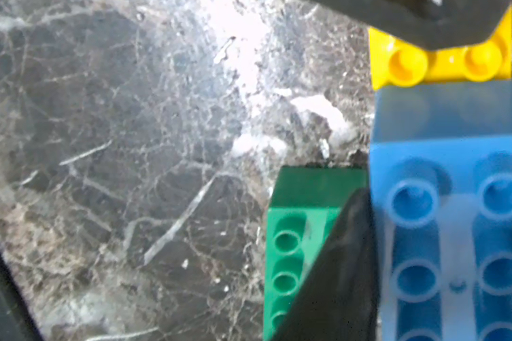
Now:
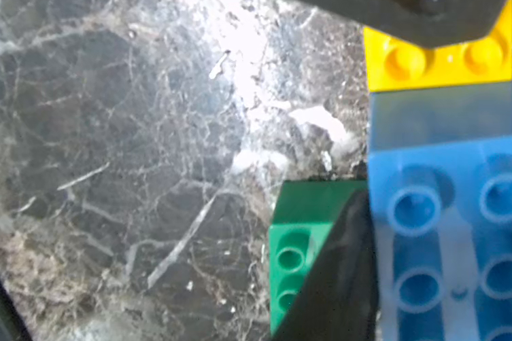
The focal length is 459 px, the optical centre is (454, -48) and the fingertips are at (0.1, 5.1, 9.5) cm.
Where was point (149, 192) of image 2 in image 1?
[150, 171]
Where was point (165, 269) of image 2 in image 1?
[162, 246]
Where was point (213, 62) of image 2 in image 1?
[218, 47]
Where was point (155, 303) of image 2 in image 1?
[150, 280]
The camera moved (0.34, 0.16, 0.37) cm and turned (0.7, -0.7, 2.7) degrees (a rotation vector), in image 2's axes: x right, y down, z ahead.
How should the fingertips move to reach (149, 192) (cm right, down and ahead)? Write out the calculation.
Match in image 1: (150, 171)
Lens distortion: small, but non-square pixels can throw off triangulation
Depth ≈ 15.9 cm
Right of the camera ≈ -10.6 cm
Down from the camera ≈ 7.8 cm
Offset = (right, down, depth) − fingertips = (-10.6, 7.8, 15.9) − (0.1, 5.1, 9.5) = (-10.7, 2.7, 6.4) cm
Would the fingertips close on that exact spot? no
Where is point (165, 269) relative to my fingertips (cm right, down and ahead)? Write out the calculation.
Match in image 1: (162, 246)
Lens distortion: small, but non-square pixels can throw off triangulation
Depth ≈ 16.7 cm
Right of the camera ≈ -10.6 cm
Down from the camera ≈ 10.8 cm
Offset = (right, down, depth) − fingertips = (-10.6, 10.8, 16.7) − (0.1, 5.1, 9.5) = (-10.7, 5.7, 7.2) cm
Would the fingertips close on that exact spot? no
